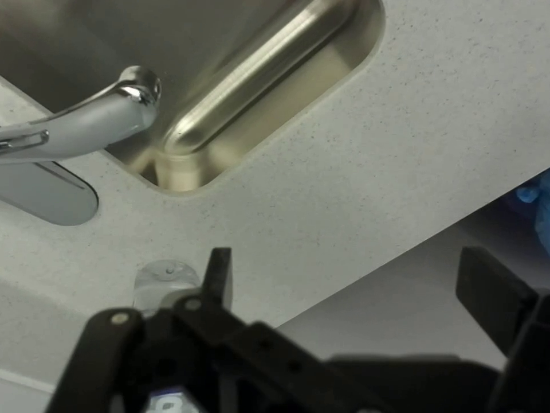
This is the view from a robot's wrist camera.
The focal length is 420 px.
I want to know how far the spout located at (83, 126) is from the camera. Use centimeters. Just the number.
21.0
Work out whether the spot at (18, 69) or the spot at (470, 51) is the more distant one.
spot at (18, 69)
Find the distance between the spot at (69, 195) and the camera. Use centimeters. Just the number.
39.5
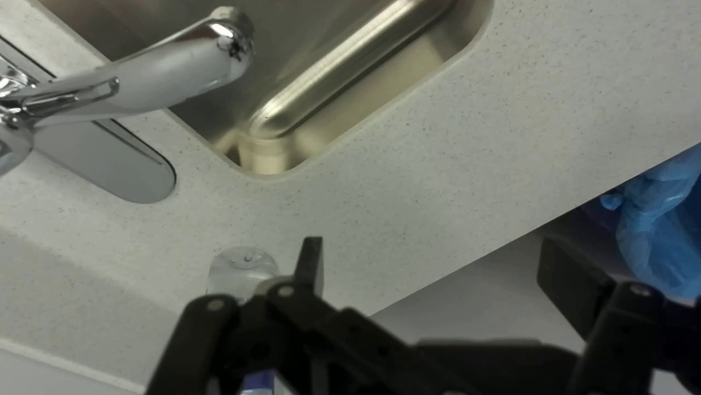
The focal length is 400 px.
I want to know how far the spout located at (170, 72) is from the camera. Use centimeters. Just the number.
17.1
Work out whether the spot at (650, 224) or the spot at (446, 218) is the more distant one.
spot at (650, 224)
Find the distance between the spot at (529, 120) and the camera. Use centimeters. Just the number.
38.0
